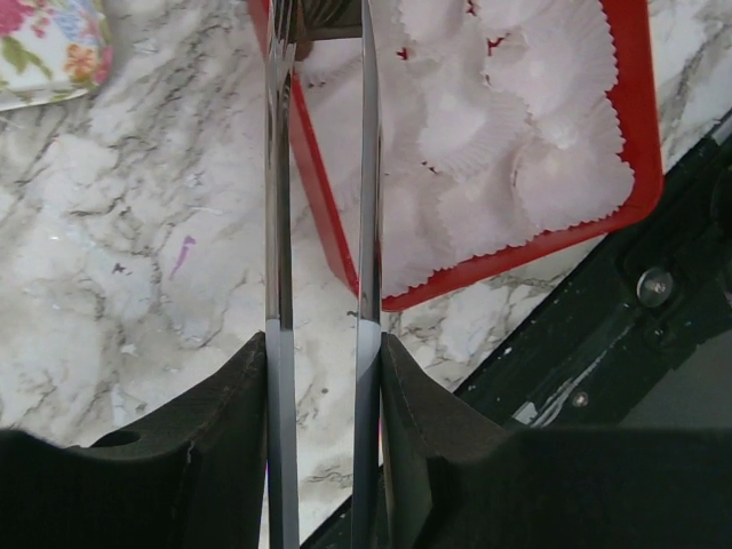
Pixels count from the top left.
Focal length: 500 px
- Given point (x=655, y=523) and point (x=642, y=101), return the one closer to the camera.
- point (x=655, y=523)
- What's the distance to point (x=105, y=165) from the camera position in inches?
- 9.8 inches
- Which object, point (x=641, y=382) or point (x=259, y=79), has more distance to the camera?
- point (x=641, y=382)
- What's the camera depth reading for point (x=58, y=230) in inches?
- 9.9 inches
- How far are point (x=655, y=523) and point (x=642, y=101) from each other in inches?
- 11.6 inches
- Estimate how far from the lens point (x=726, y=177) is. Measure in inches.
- 13.5 inches
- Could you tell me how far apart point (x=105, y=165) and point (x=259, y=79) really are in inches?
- 3.6 inches
